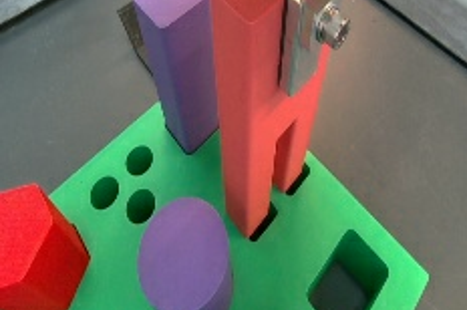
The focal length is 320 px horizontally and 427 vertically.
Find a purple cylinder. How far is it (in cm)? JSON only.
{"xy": [186, 270], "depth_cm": 16.8}
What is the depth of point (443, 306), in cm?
25.1
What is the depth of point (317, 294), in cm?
25.5
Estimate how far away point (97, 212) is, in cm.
23.7
